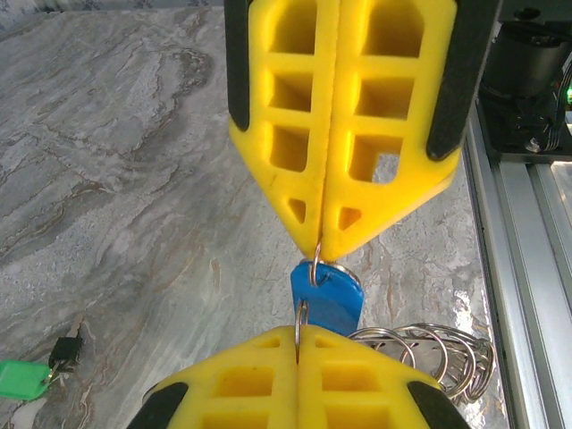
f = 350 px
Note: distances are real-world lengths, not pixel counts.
As the crow flies, point (x=183, y=164) to point (x=157, y=91) is 0.144 metres.
A straight line from point (x=487, y=368) to point (x=251, y=85) would be 0.218 metres long.
The straight-line distance between point (x=206, y=273) and point (x=329, y=127) is 0.224 metres.
Of point (x=251, y=85) and point (x=183, y=164), the one farther from the camera is point (x=183, y=164).
From where the picture was taken, point (x=329, y=127) is about 0.071 metres away.
Comparing point (x=157, y=91) with point (x=220, y=223), the object at greater depth is point (x=157, y=91).
The distance between the camera and point (x=206, y=273) comes out to 0.273 metres.
The depth of point (x=487, y=368) is 0.207 metres.
